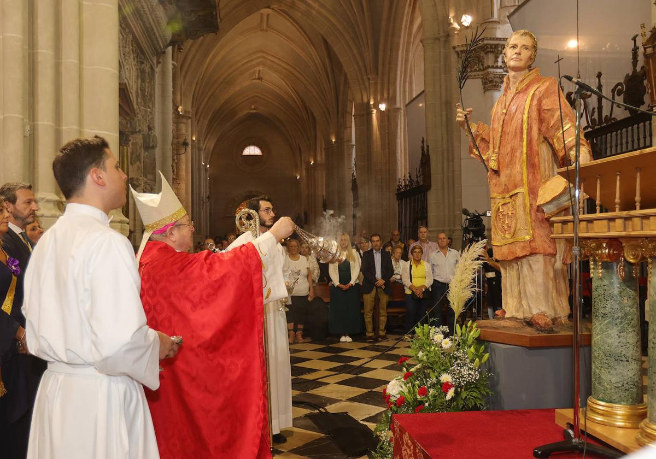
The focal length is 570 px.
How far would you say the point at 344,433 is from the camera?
14.6 feet

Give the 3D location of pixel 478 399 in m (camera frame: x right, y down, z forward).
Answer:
(0.89, 1.00, 3.34)

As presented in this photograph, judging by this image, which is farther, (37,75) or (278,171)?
(278,171)

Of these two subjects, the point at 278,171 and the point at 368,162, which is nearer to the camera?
the point at 368,162

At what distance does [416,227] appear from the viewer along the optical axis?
54.0 feet

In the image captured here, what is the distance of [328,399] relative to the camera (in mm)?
5520

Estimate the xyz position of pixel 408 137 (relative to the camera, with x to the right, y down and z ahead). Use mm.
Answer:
(2790, -3168, 19625)

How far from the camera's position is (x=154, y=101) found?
1008cm

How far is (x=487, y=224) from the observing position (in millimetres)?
10680

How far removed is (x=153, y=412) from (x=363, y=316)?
23.3 feet

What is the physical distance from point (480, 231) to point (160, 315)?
4.00 metres

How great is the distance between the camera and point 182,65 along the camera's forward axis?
21516 millimetres

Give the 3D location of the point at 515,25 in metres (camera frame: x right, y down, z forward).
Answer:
(3.94, -4.28, 11.89)

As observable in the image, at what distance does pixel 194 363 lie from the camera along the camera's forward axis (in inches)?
117

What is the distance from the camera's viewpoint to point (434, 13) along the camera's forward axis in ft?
41.7

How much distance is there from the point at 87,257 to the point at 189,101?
70.1 feet

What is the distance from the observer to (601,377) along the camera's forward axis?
271 centimetres

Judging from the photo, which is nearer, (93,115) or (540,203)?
(540,203)

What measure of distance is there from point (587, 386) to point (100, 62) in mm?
4715

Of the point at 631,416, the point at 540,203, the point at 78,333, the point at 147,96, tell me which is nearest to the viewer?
the point at 78,333

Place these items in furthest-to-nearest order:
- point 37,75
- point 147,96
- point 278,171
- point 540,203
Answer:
point 278,171, point 147,96, point 37,75, point 540,203

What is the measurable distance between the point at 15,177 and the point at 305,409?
3.13 m

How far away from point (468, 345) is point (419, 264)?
17.0 feet
